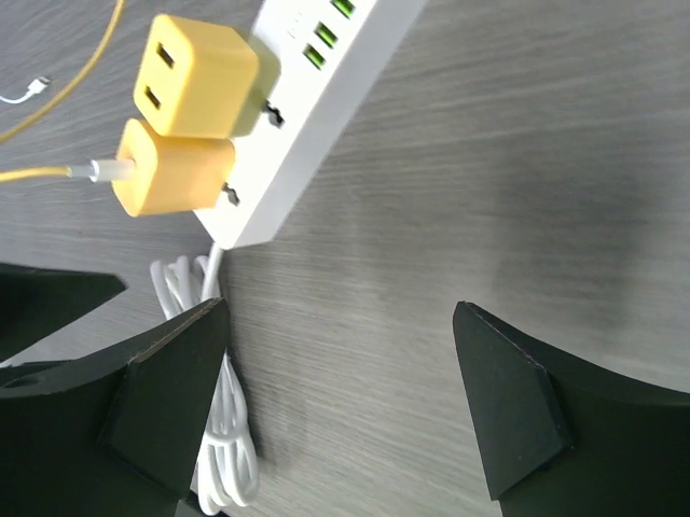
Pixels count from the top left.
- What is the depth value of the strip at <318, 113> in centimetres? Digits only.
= 17.9
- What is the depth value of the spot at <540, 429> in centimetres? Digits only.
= 8.2
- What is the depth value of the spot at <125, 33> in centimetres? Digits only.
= 29.4
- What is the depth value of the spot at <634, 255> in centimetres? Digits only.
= 14.4
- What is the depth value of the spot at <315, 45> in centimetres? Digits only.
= 16.6
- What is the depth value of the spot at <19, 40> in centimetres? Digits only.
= 39.7
